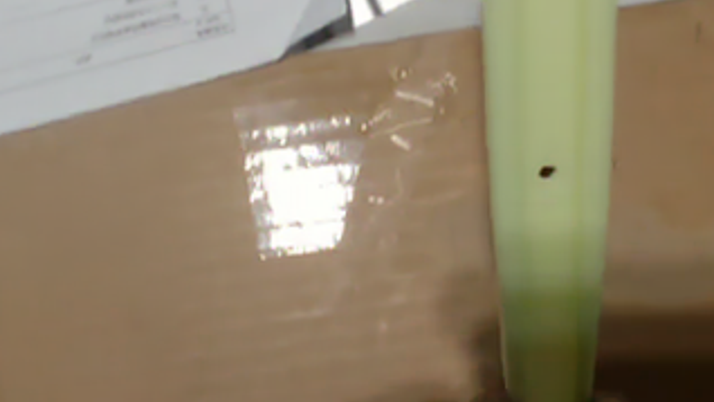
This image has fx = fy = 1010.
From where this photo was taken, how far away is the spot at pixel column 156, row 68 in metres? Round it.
around 0.35 m

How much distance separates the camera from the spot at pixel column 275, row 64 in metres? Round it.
around 0.35 m

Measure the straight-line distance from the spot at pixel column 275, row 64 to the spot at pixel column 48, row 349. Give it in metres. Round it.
around 0.12 m

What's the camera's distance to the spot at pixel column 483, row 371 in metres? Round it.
around 0.33 m

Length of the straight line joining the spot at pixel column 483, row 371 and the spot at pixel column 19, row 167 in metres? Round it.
around 0.17 m

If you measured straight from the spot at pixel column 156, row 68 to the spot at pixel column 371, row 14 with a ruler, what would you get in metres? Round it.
around 0.08 m

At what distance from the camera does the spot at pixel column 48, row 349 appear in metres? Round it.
around 0.34 m

